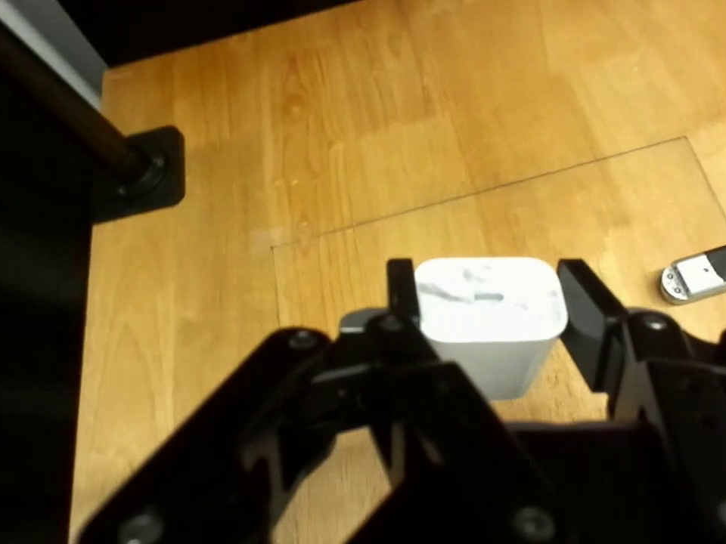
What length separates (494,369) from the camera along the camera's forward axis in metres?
0.164

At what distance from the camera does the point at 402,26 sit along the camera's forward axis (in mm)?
486

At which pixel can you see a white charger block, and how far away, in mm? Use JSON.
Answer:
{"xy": [490, 326], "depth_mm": 155}

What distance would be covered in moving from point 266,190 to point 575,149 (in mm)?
237

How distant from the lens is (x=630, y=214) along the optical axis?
36.5cm

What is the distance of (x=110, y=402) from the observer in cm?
40.2

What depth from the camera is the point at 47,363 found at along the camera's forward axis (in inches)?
17.50

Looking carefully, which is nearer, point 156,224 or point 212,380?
point 212,380

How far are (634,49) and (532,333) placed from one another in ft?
1.197

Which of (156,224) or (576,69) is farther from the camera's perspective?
(156,224)

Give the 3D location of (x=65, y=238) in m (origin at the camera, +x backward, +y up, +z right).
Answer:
(-0.480, 0.028, -0.247)

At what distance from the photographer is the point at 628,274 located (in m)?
0.350

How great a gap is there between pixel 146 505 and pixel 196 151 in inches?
17.30

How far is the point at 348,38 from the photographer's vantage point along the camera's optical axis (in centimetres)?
49.6

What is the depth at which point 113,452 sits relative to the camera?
1.264ft

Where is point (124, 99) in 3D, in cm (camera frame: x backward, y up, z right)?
(-53.2, 16.0, -22.0)

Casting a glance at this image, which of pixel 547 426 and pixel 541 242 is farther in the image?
pixel 541 242

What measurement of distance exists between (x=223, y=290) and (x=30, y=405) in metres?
0.168
